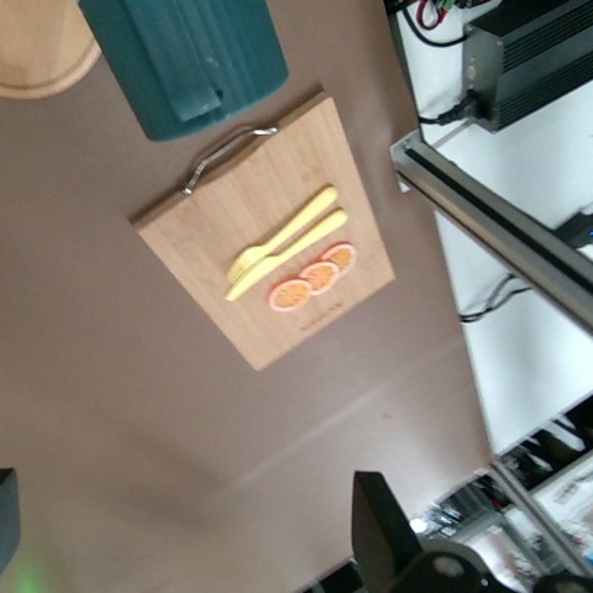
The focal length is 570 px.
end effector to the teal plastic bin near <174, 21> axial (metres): 0.06
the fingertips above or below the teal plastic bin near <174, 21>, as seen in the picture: below
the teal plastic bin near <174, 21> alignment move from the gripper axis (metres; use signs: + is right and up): -0.01, 0.16
